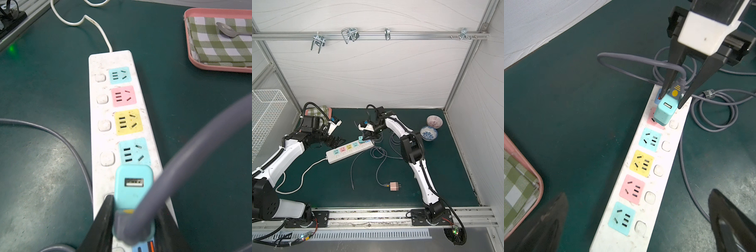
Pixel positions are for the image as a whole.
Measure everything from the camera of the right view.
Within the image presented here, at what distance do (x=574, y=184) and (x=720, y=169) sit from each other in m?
0.273

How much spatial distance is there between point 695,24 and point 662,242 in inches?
11.08

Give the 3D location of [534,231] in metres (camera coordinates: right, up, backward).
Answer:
(-0.045, -0.046, -0.068)

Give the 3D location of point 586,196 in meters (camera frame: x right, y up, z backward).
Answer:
(-0.078, -0.120, -0.261)

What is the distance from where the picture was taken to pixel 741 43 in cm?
15.2

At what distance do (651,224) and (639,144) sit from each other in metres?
0.115

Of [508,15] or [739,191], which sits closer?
[739,191]

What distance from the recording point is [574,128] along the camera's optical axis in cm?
30.1

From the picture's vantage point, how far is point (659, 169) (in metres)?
0.236

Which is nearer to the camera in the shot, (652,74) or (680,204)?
(680,204)

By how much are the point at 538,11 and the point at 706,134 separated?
466mm

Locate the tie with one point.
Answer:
(709,93)

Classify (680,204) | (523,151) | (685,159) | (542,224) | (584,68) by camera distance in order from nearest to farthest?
1. (542,224)
2. (680,204)
3. (685,159)
4. (523,151)
5. (584,68)

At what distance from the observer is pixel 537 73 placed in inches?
13.72

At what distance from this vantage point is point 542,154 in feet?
0.946

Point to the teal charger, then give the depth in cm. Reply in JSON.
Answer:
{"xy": [666, 110], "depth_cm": 20.5}

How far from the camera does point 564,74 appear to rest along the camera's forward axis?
1.126 ft

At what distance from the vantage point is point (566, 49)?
365 mm

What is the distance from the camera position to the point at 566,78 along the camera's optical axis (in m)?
0.339
